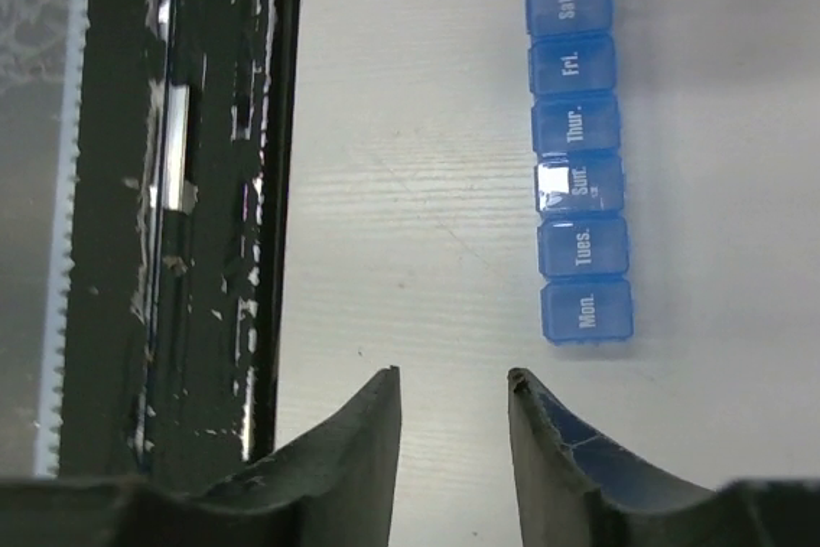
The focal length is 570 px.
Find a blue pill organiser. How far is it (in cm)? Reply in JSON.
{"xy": [582, 237], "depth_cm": 25.1}
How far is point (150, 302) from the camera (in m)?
0.302
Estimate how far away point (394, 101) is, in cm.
29.4
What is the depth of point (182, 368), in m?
0.299
